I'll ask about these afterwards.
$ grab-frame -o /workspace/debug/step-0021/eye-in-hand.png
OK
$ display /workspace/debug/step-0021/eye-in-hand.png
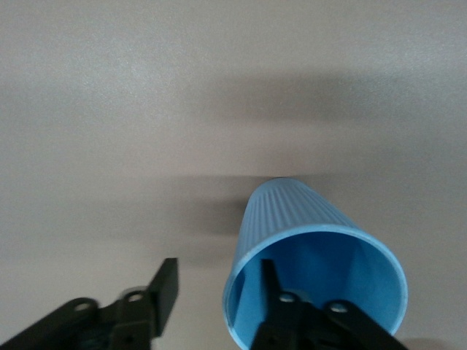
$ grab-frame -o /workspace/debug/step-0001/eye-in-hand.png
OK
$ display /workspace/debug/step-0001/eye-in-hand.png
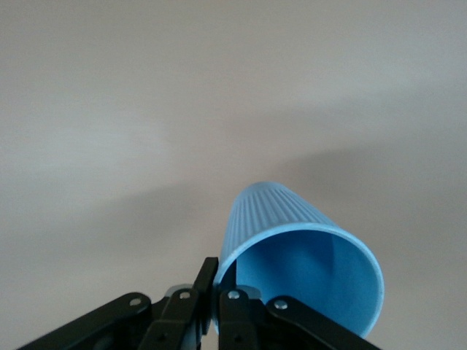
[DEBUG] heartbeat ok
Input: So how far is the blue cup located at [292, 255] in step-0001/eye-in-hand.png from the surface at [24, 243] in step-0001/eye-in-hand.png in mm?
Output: 365
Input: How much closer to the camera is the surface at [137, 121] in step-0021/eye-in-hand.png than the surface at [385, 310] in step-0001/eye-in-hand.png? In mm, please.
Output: 233
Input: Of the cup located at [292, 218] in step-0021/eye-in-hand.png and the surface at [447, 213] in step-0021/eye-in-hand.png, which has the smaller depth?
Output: cup located at [292, 218] in step-0021/eye-in-hand.png
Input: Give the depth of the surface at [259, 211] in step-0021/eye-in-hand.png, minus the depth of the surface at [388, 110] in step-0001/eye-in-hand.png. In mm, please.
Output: -235
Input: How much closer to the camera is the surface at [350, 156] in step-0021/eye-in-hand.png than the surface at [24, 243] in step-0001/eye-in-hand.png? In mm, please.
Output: 168
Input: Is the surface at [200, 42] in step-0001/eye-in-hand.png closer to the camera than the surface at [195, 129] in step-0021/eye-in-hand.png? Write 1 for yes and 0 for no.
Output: 0
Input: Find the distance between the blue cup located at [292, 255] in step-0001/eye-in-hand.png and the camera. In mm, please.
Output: 224
